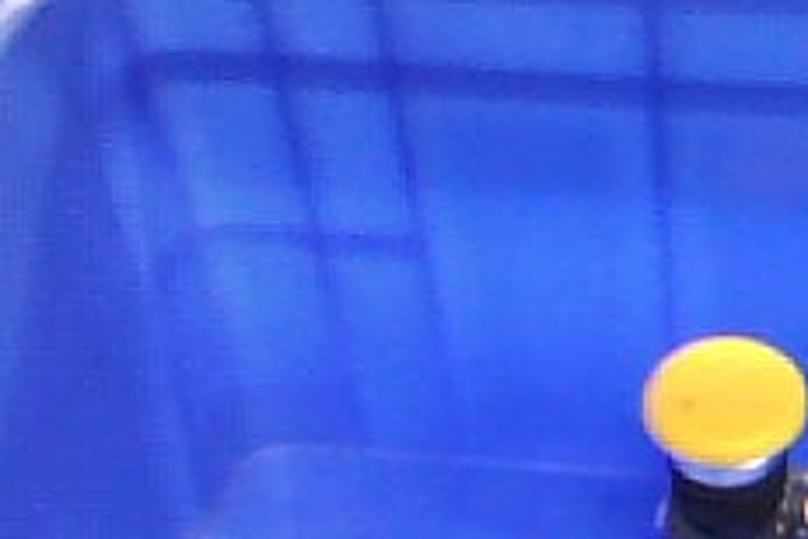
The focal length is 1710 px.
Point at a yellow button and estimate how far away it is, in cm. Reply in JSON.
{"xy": [729, 400], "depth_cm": 38.3}
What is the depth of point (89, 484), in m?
0.407
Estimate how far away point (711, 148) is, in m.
0.393
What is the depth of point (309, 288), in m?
0.448
